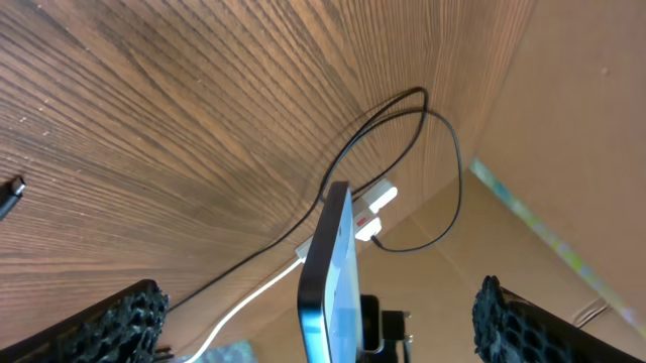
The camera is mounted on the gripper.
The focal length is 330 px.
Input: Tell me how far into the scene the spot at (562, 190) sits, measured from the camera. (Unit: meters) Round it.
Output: Measured from the camera, the spot at (562, 190) is 0.62 meters away.
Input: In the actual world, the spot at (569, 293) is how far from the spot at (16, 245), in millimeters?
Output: distance from the spot at (569, 293) to the spot at (16, 245) is roughly 994 millimeters
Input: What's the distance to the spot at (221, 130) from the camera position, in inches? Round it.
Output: Along the camera's viewing axis, the spot at (221, 130) is 10 inches out.
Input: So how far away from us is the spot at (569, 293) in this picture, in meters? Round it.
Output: From the viewpoint of this photo, the spot at (569, 293) is 0.77 meters away.
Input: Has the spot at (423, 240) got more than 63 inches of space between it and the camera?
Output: no
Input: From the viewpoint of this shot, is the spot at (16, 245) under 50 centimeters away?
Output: yes
